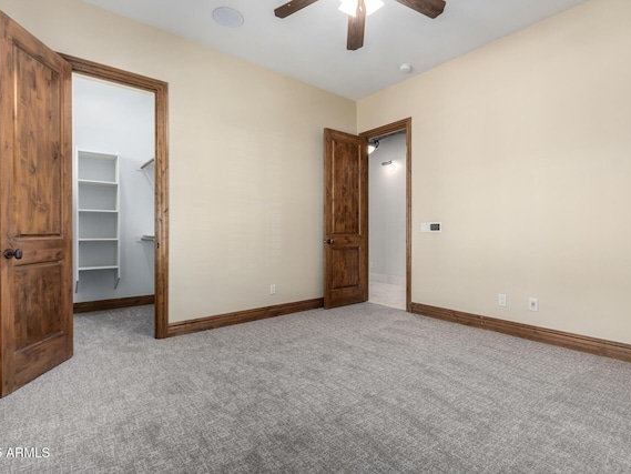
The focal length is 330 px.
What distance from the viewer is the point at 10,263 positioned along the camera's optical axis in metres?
2.12

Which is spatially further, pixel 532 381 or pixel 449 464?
pixel 532 381

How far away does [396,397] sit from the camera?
197cm

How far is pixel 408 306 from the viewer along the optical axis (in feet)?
13.6

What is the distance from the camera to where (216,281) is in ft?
11.7

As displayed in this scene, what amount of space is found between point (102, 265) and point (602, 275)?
5391 mm

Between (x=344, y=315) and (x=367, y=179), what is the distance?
2009 millimetres

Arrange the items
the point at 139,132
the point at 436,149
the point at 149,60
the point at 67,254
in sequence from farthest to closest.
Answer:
the point at 139,132 → the point at 436,149 → the point at 149,60 → the point at 67,254

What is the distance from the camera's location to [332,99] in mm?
4596

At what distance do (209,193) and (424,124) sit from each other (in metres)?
2.63

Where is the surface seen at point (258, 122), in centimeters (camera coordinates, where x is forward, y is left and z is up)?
(388, 65, 132)

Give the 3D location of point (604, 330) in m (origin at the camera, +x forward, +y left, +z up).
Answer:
(2.62, -2.34, -0.75)

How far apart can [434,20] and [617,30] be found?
1.41m

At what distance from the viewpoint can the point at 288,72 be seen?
4.02 metres

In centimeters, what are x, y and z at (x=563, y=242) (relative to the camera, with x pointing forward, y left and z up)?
(283, -217, -5)

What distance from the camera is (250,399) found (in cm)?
199

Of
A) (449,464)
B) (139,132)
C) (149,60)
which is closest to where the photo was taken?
(449,464)

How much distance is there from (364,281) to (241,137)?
2573 mm

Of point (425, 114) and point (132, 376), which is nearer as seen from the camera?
point (132, 376)

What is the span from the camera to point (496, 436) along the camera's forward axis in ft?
5.18

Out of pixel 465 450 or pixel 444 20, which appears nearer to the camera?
pixel 465 450

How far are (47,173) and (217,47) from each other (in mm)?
2045

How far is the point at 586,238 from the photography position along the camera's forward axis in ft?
8.86
